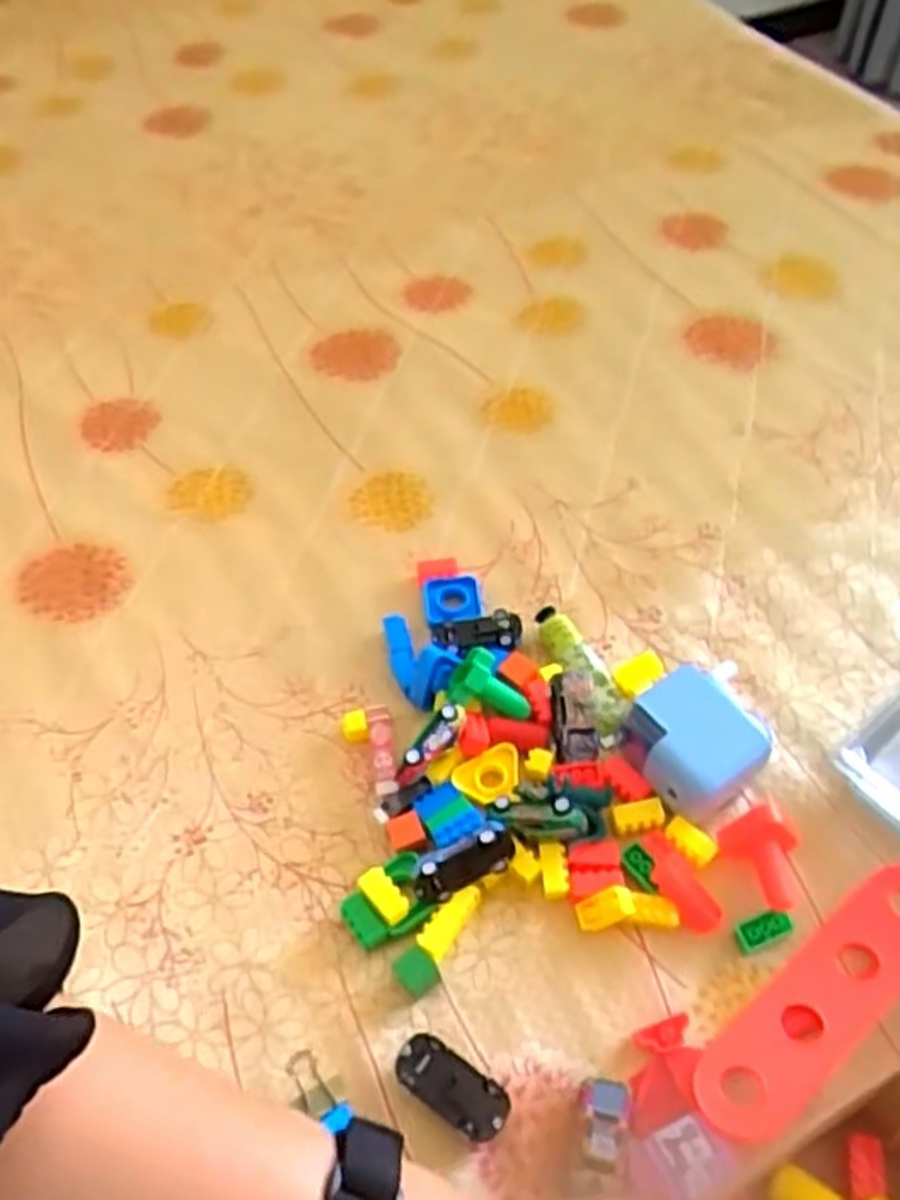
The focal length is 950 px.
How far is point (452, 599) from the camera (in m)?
0.728
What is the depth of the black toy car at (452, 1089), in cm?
52.3
